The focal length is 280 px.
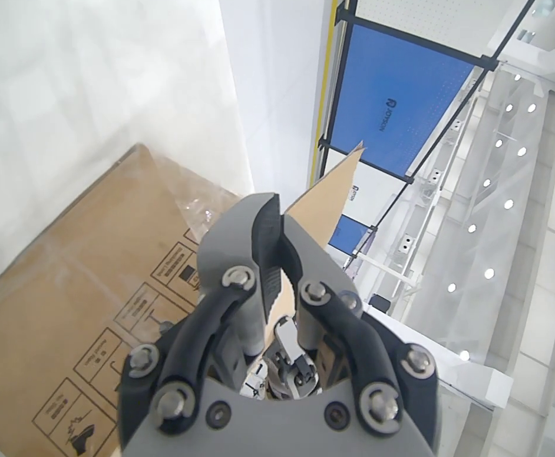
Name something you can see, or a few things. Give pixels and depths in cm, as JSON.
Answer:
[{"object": "box", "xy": [70, 271], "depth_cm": 22.2}]

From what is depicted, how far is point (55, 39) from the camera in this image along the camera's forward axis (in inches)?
6.68

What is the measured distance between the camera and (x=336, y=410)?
2.47 inches

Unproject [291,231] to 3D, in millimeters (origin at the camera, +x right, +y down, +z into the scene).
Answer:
(6, 1, 120)

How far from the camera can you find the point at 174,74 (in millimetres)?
267

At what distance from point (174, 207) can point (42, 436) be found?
0.597 feet

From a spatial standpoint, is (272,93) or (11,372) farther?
(272,93)

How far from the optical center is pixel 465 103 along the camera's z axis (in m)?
2.160

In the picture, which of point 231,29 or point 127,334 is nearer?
point 127,334

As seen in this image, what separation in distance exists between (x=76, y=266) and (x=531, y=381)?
590.3cm

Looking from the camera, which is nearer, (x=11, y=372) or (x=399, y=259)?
(x=11, y=372)

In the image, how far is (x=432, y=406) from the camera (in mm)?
63

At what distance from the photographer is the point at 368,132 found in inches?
114.20

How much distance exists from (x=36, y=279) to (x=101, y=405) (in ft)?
0.371

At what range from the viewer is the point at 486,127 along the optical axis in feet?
20.373

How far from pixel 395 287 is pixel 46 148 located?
693.9 cm

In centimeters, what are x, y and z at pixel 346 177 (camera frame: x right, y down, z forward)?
(7.2, -5.3, 29.1)

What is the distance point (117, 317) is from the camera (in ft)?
0.685
